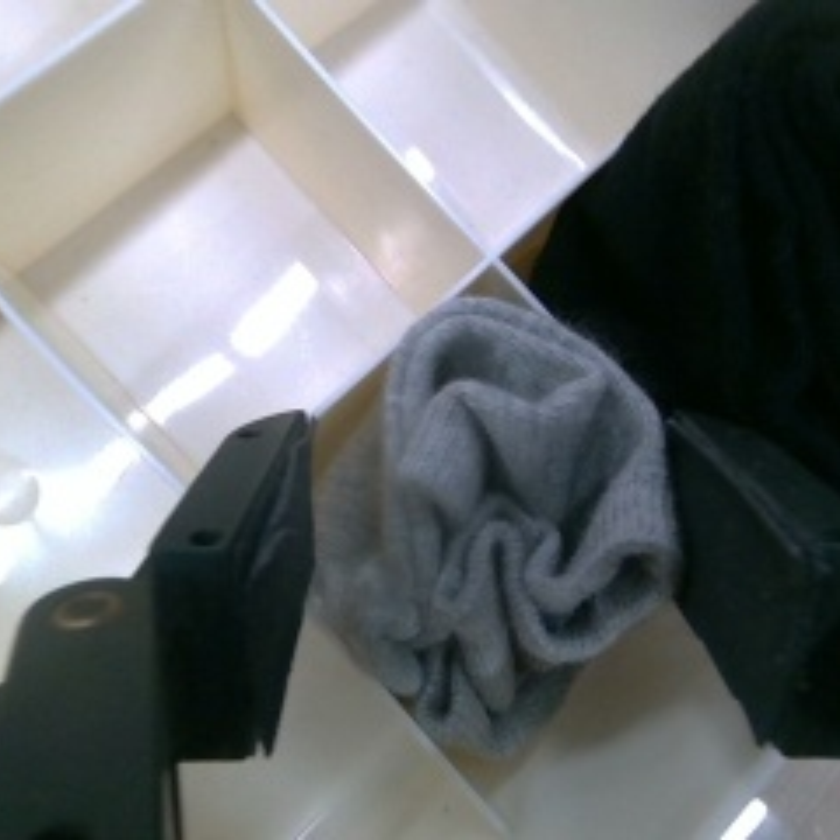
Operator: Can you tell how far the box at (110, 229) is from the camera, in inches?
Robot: 6.0 in
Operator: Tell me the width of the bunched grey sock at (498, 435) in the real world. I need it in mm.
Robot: 52 mm
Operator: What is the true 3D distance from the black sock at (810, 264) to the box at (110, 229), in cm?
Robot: 12.7 cm
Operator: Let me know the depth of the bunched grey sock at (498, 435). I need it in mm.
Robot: 87 mm
